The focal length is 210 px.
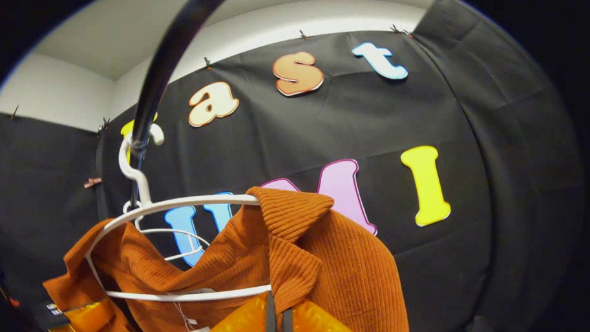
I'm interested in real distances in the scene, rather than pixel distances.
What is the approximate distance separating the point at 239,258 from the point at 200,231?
0.602 m

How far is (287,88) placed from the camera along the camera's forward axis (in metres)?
0.769

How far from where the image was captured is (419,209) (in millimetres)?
565

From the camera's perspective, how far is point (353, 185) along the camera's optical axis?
2.003 ft

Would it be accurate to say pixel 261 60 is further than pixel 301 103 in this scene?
Yes

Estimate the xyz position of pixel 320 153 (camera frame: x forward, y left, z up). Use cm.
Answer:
(66.4, -8.1, 4.7)

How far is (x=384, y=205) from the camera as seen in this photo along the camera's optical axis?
58.1cm

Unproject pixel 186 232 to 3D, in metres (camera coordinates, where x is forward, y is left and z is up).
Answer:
(0.642, 0.396, -0.266)

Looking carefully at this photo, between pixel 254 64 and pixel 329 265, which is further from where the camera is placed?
pixel 254 64

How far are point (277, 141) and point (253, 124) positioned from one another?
0.409 ft

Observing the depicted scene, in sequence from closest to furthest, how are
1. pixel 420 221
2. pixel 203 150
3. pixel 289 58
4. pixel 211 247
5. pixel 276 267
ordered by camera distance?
1. pixel 276 267
2. pixel 211 247
3. pixel 420 221
4. pixel 203 150
5. pixel 289 58

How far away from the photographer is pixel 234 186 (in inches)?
26.38

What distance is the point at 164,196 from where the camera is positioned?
68.7cm

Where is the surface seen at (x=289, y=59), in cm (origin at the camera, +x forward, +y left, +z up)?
(81.9, 1.5, 54.9)

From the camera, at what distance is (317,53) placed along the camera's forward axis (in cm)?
82.1

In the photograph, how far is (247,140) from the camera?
720 millimetres

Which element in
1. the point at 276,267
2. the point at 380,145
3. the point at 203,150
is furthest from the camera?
the point at 203,150

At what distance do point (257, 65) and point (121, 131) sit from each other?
78.5cm

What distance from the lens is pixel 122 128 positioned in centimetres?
79.2

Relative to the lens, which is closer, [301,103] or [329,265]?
[329,265]

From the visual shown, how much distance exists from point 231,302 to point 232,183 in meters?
0.570

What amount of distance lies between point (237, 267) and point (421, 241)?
2.038 ft
